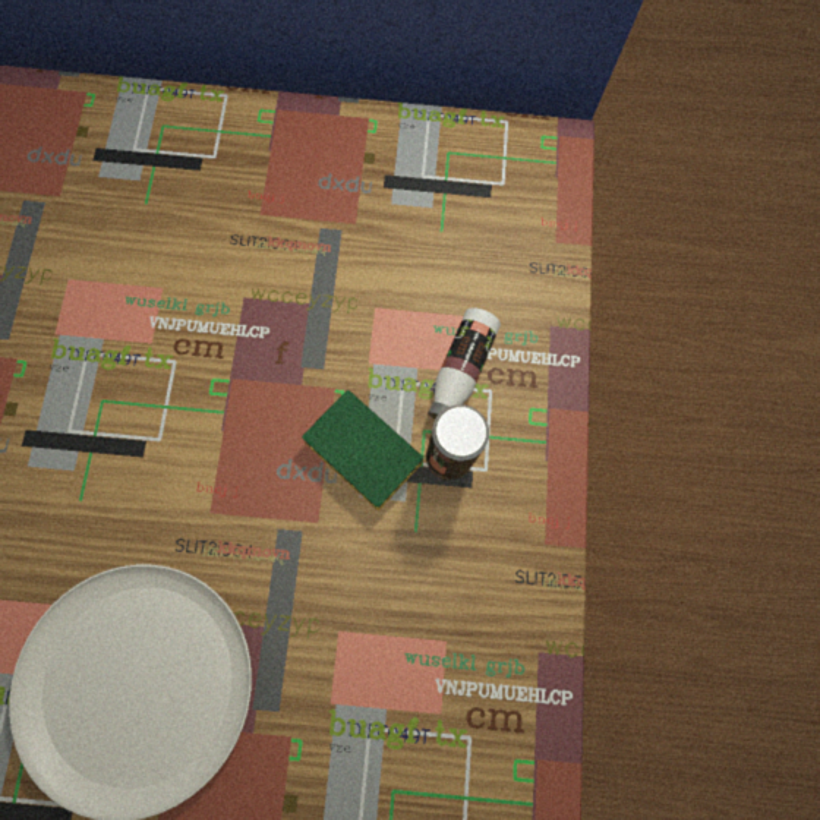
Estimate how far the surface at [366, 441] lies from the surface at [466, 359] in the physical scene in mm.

141

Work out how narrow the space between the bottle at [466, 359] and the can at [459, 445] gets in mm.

7

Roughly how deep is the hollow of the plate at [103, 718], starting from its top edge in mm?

16

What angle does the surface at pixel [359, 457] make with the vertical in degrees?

90

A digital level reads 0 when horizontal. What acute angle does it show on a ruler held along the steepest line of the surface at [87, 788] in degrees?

24

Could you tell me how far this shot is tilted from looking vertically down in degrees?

15

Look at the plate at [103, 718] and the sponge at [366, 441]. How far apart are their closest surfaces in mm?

174

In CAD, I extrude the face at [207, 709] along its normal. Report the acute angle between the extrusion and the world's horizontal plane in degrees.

90

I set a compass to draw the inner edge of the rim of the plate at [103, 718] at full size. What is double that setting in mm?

232

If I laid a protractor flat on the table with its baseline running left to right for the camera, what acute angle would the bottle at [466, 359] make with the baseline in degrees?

67

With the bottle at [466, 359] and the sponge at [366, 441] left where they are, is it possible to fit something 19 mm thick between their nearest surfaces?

yes

